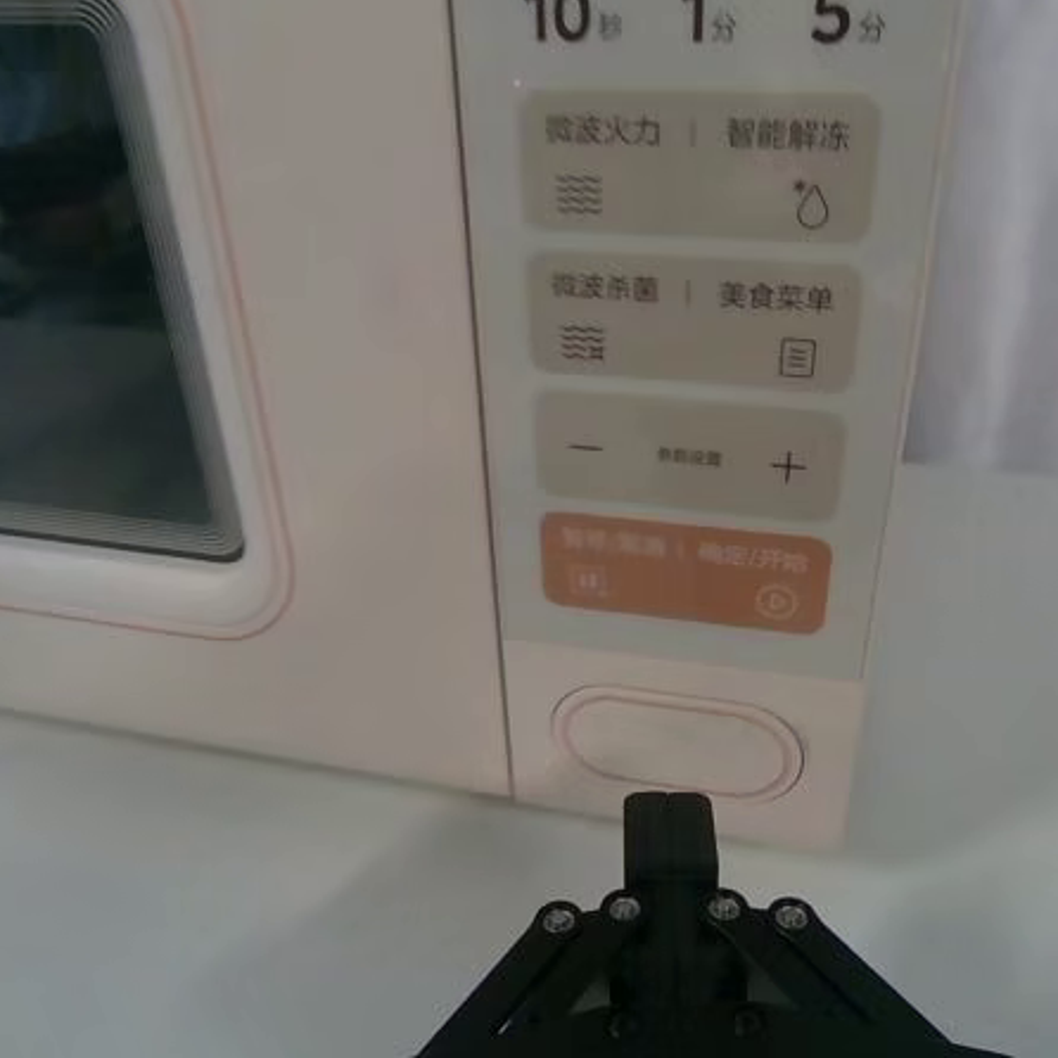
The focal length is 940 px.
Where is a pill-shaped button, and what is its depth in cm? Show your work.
Position in the image: (684, 750)
Opposite edges: (558, 726), (800, 761)
Size in pixels = √((800 - 558)² + (761 - 726)²) = 245 px
Actual size ≈ 5.6 cm
Distance = focal length · actual size / size in pixels = 940 · 5.6 / 245 = 21.5 cm
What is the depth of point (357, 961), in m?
0.210
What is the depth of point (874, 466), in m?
0.171
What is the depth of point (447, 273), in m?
0.171
